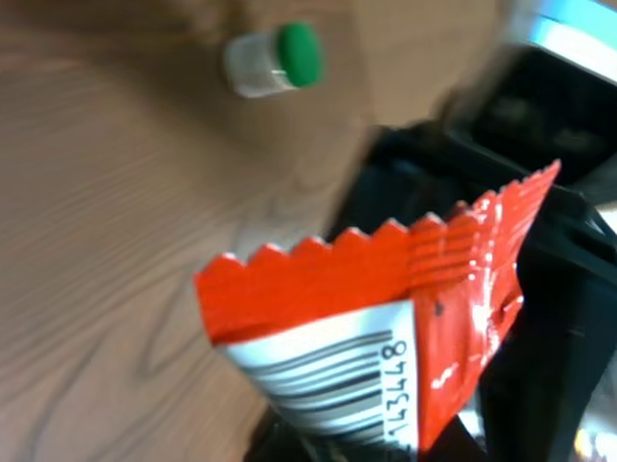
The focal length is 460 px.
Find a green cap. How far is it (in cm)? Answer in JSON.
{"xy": [299, 51], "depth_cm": 47.3}
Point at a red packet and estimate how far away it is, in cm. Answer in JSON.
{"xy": [358, 322], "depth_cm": 5.8}
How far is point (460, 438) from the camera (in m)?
0.061
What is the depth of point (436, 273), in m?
0.064
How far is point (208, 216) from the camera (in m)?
0.439
